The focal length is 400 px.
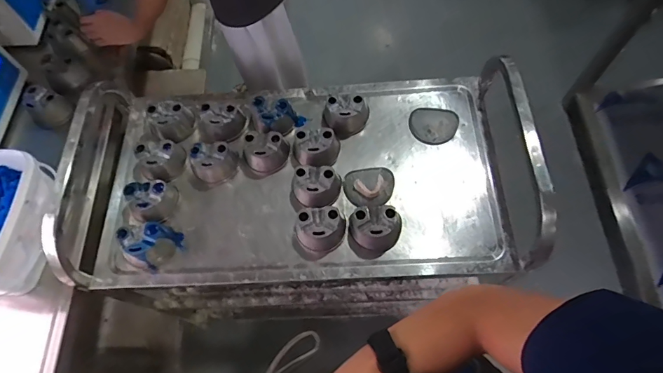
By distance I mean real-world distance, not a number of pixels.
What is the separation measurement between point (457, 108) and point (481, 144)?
0.126 meters

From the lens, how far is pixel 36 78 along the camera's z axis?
120.9 cm

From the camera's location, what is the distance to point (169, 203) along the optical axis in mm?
913

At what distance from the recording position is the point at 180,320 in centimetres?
143.6

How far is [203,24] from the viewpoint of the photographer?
217.1cm

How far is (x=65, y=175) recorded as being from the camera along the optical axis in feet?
2.707

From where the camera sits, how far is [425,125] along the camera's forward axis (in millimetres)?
1046

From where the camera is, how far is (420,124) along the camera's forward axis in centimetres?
103.9

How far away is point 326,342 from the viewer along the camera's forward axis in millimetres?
1487

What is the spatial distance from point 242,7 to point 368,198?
1.939ft

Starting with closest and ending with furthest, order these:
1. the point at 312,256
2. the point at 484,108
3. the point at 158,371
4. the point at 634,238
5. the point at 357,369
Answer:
the point at 357,369
the point at 312,256
the point at 484,108
the point at 158,371
the point at 634,238

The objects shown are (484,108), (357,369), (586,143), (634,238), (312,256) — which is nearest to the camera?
(357,369)

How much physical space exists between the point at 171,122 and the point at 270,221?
0.359m

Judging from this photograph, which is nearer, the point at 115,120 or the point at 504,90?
the point at 504,90

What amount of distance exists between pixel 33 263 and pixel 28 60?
700 millimetres

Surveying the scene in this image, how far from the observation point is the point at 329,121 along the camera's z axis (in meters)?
1.014

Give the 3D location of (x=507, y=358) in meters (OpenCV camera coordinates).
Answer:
(0.162, 0.159, 0.369)

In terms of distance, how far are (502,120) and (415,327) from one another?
25.98 inches

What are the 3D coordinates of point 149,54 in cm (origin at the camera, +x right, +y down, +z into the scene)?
(-87.0, -63.2, 191.3)

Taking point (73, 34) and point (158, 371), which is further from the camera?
point (158, 371)

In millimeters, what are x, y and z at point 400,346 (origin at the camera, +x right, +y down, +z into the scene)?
(69, 159, 399)

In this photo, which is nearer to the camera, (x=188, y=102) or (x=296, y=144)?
(x=296, y=144)

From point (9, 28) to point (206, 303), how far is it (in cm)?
93.3
